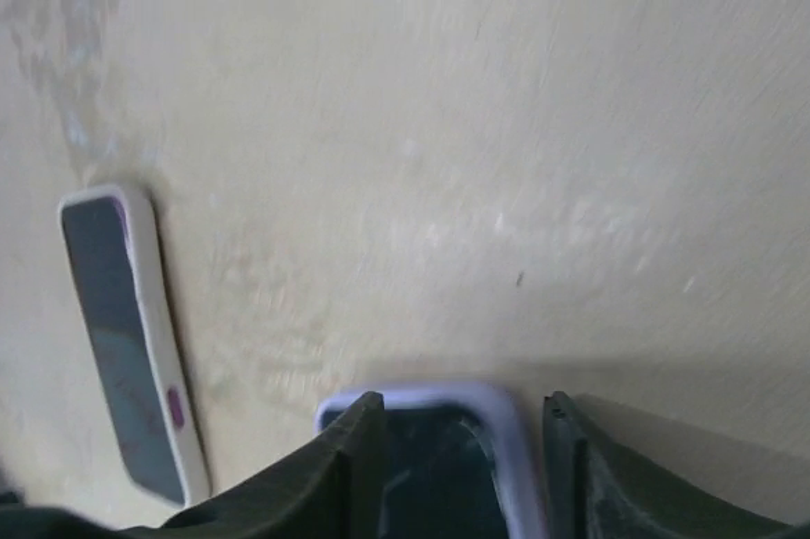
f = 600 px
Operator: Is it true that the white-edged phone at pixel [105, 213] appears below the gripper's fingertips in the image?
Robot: No.
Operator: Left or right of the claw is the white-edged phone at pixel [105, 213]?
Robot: Horizontally, the white-edged phone at pixel [105, 213] is offset from the gripper to the left.
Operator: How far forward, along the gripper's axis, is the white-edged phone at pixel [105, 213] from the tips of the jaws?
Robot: Along where the gripper points, the separation between its tips and the white-edged phone at pixel [105, 213] is 119 millimetres.
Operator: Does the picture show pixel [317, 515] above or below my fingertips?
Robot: In the picture, pixel [317, 515] is below the fingertips.
